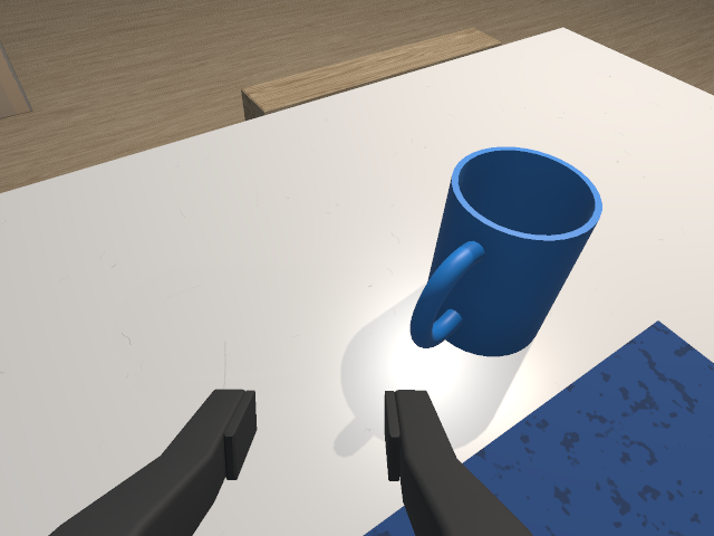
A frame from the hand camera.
The mug seen at (504, 258) from the spot at pixel (629, 294), distance? Give it in inches.
5.3 inches
Depth estimate for the mug seen at (504, 258), please. Give it in inches.
8.2 inches
Next, the distance between the spot at pixel (524, 32) and the spot at pixel (273, 341). Give it in inches.
107.3 inches
Where along the depth axis is the spot at pixel (337, 152), counting from the camera? Give it in inches.
15.0 inches
Which of the spot at pixel (615, 131) and the spot at pixel (415, 208) is the camera farther from?
The spot at pixel (615, 131)
